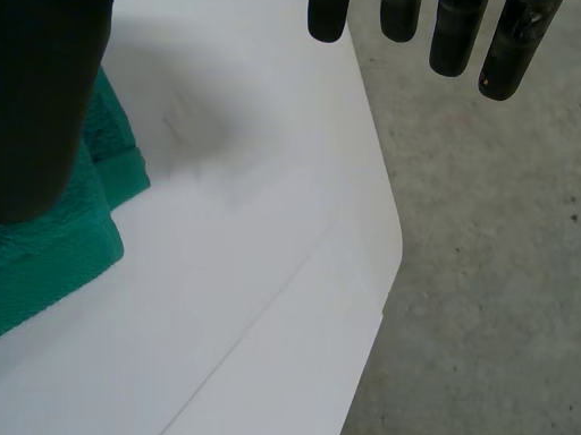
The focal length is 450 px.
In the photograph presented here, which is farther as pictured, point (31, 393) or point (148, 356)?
point (148, 356)

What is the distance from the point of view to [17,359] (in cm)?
14.1

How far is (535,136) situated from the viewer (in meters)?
0.502

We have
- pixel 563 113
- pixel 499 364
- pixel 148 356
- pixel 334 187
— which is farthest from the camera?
pixel 499 364

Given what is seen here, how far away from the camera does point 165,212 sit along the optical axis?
0.205m

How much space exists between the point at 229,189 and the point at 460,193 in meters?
0.398

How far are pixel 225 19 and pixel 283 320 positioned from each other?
191 millimetres

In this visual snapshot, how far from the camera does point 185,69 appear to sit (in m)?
0.232

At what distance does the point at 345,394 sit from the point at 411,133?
34.0cm

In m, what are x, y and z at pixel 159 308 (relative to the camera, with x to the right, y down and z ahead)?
(-0.055, 0.039, 0.193)

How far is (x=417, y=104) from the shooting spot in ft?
1.777

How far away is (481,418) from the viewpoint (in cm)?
67.2

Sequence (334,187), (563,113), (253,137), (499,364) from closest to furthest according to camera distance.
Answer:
(253,137)
(334,187)
(563,113)
(499,364)

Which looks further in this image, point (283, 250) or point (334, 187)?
point (334, 187)

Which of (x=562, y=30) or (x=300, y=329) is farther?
(x=562, y=30)

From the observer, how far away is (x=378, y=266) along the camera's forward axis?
1.574 feet

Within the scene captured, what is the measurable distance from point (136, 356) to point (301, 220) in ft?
0.557

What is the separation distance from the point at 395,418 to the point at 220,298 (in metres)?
0.620

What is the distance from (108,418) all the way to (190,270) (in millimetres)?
70

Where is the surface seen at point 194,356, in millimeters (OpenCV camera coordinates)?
(-43, 63, 209)

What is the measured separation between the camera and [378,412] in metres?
0.750

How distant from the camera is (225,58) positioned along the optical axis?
26.8 cm

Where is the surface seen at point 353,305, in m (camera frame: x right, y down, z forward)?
(0.055, 0.076, 0.391)
